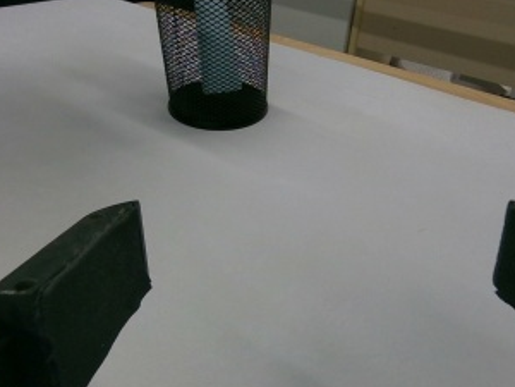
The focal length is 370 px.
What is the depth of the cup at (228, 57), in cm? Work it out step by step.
Physical span ≈ 7.6 cm
Opposite edges: (163, 57), (268, 57)
Apparent span = 268 − 163 = 105 px
Depth = focal length × physical span ÷ apparent span = 370 × 7.6 ÷ 105 = 26.8 cm
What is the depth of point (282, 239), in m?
0.203
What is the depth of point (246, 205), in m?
0.222
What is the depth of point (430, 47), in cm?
134.1
